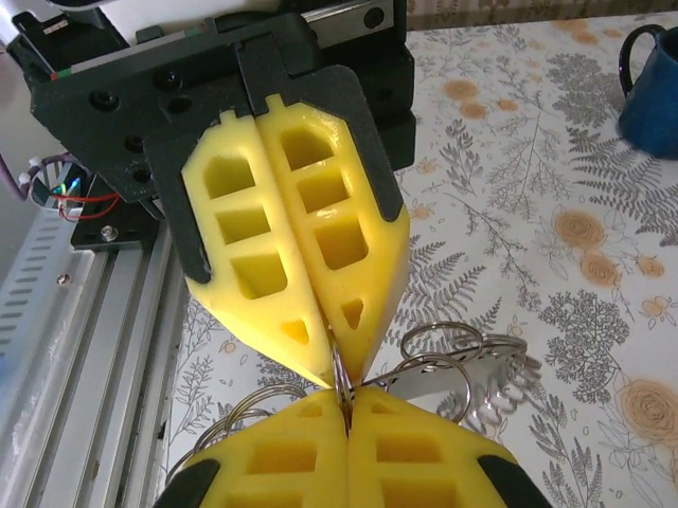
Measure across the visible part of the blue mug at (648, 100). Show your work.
Physical size ≈ 11.7 cm
Edge pixels: (648, 25), (648, 152)
Size in the image = 152 - 25 = 127 px
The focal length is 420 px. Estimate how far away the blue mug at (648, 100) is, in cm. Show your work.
Distance from the camera = focal length × physical size / size in the image = 420 × 11.7 / 127 = 38.7 cm
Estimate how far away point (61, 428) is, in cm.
26.6
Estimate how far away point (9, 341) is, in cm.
30.4
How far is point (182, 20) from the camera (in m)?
0.12
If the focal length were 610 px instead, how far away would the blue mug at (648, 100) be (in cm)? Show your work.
Distance from the camera = focal length × physical size / size in the image = 610 × 11.7 / 127 = 56.2 cm
